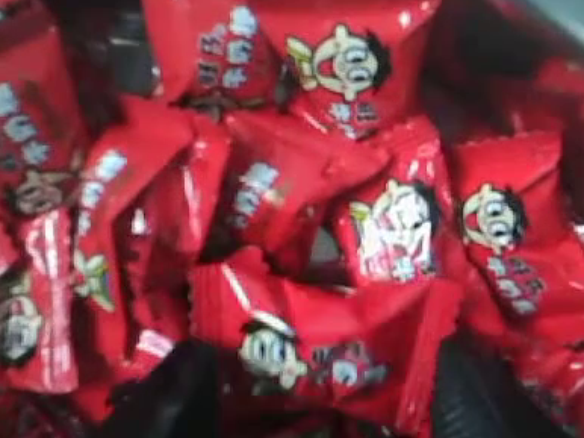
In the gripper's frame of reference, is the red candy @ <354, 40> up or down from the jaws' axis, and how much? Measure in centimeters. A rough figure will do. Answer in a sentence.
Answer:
The gripper's vertical error to the red candy @ <354, 40>, expressed in its own frame, is 5cm up.
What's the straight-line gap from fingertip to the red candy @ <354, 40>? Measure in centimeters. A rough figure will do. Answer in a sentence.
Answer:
Distance from the claw tips to the red candy @ <354, 40> is estimated at 6cm.
